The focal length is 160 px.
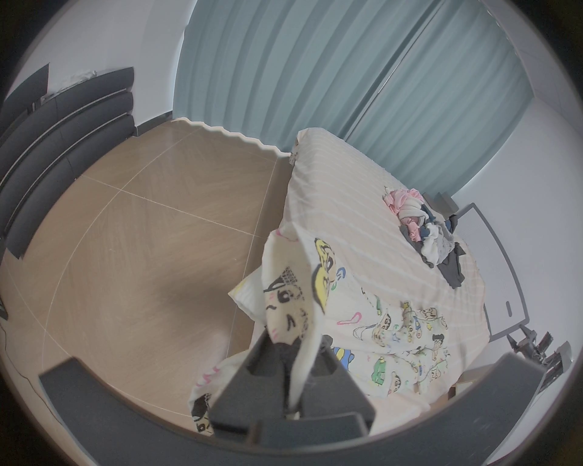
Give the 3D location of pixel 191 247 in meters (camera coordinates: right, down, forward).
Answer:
(-0.435, 0.064, 0.615)

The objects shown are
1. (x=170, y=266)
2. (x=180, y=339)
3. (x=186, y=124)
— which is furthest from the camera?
(x=186, y=124)

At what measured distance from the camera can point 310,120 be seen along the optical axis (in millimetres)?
1182

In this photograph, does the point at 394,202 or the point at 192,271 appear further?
the point at 394,202

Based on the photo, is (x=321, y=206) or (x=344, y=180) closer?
(x=321, y=206)

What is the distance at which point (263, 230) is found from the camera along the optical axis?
83.4 cm

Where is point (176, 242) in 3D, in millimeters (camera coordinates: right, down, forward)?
(-502, 40, 597)

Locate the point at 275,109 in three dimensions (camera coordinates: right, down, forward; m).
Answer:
(-0.135, -1.063, 1.139)

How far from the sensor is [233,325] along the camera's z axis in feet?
1.716

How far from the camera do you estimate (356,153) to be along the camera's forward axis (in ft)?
3.279

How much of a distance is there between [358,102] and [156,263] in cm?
169.0

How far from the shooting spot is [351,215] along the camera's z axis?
46.2cm

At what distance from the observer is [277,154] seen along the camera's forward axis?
140.6cm

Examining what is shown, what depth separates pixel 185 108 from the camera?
1.072 metres

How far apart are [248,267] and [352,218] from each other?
1.578 ft

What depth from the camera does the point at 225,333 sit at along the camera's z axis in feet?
1.620

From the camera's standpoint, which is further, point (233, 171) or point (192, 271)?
point (233, 171)

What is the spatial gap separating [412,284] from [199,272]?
777 millimetres

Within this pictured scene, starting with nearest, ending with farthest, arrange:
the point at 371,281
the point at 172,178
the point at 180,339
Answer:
the point at 371,281
the point at 180,339
the point at 172,178

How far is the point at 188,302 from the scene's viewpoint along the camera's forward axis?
497mm

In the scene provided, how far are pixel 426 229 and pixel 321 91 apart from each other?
4.114 feet

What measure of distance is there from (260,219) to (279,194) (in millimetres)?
294

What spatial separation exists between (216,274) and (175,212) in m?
0.383
